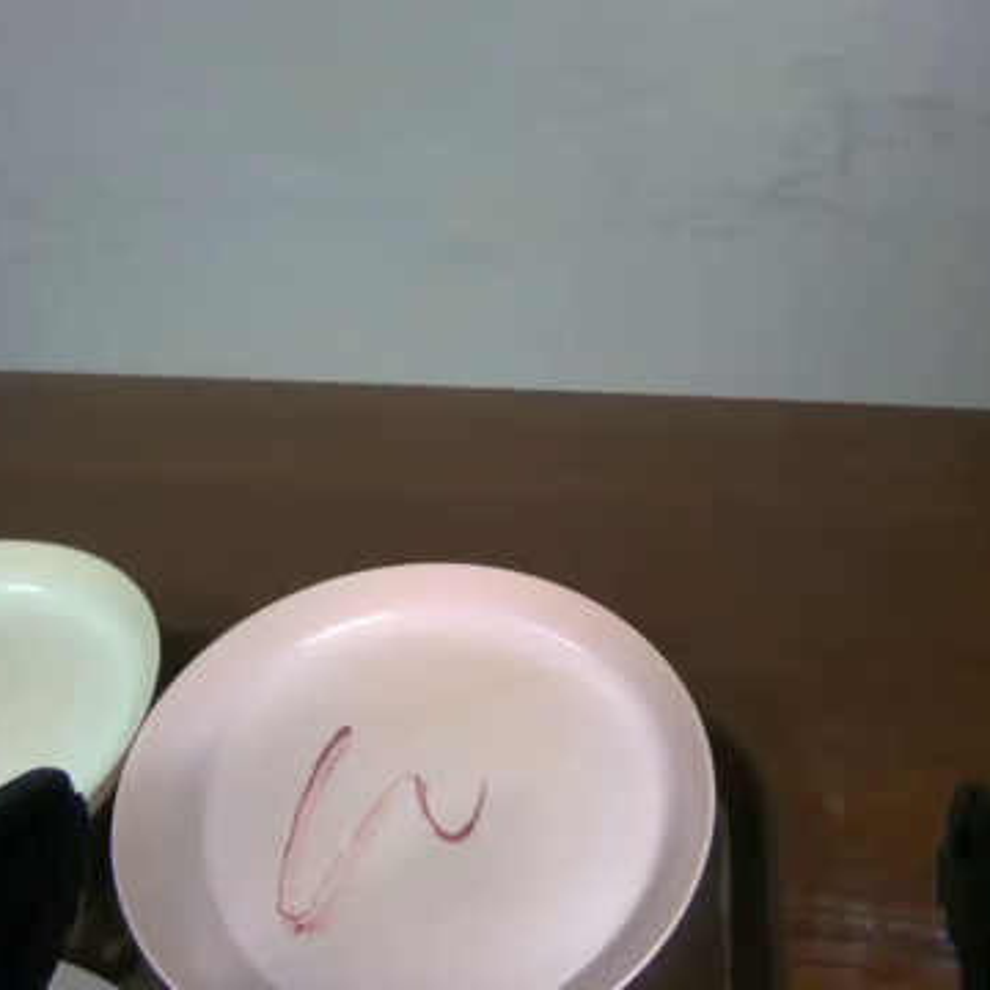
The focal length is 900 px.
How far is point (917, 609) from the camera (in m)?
0.391
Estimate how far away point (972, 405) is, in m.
0.555
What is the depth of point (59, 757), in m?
0.311
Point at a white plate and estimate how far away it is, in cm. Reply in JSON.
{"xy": [419, 787], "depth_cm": 29.2}
